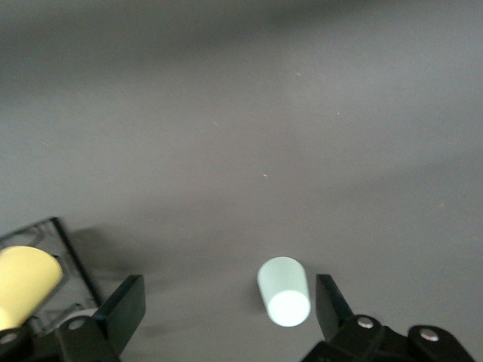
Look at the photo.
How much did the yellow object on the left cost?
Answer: I can't tell its price from the photo.
Before I do anything, I need to know how wide the item seen at (284, 290) is. (in cm) Roughly is fine. Answer in a sentence.
Answer: The span of the item seen at (284, 290) from edge to edge is 7cm.
Please give distance of the item seen at (64, 245) from the item seen at (284, 290). (in cm) Roughly is fine. Answer in a sentence.
Answer: Taking depth into account, the item seen at (64, 245) and the item seen at (284, 290) are 34cm apart.
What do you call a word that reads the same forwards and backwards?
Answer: It's called a palindrome.
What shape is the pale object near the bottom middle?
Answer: It looks like a short cylinder.
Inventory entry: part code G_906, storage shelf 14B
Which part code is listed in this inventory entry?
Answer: The part code listed is G_906.
between the item seen at (26, 280) and the item seen at (64, 245) which is further from camera
Answer in a sentence.
Answer: Of the item seen at (26, 280) and the item seen at (64, 245), the more remote from the camera is the item seen at (64, 245).
What's the span of the item seen at (284, 290) along its longest direction? (in cm) Roughly is fine. Answer in a sentence.
Answer: End to end, the item seen at (284, 290) spans about 10cm.
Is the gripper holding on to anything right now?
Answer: Nothing that I can see.
